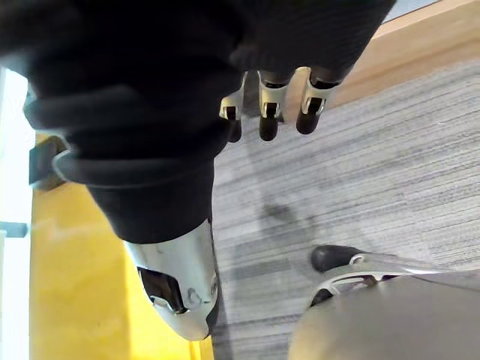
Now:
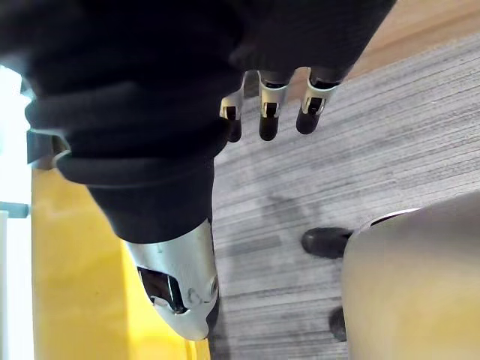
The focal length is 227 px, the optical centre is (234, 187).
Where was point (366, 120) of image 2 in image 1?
[374, 140]
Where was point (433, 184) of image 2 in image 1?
[446, 206]
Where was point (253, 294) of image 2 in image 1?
[260, 320]
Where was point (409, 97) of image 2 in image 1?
[417, 118]
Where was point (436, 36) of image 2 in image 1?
[442, 58]
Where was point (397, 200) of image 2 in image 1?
[409, 222]
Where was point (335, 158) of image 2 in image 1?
[344, 178]
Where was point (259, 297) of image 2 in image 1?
[267, 323]
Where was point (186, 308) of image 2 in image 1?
on the gripper
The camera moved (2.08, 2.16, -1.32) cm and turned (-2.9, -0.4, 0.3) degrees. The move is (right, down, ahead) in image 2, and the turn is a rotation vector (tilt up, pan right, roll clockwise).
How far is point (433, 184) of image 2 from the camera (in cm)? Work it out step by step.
Match in image 1: (446, 206)
Lens distortion: small
Without the rotation = (446, 206) rotated by (2.9, 0.4, -0.3) degrees = (448, 193)
Disparity in x = 448 - 433 = 15 px
Pixels from centre = 448 - 234 = 214 px
Depth = (focal length * move right - pixels from centre * move ahead) / disparity = (227 * 2.08 - 214 * (-1.32)) / 15 = (472.16 - (-282.48)) / 15 = 754.64 / 15 = 50.3 cm
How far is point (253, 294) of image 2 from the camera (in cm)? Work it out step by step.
Match in image 1: (260, 320)
Lens distortion: small
Without the rotation = (260, 320) rotated by (2.9, 0.4, -0.3) degrees = (262, 305)
Disparity in y = 305 - 294 = 11 px
Pixels from centre = 305 - 187 = 118 px
Depth = (focal length * move down - pixels from centre * move ahead) / disparity = (227 * 2.16 - 118 * (-1.32)) / 11 = (490.32 - (-155.76)) / 11 = 646.08 / 11 = 58.7 cm
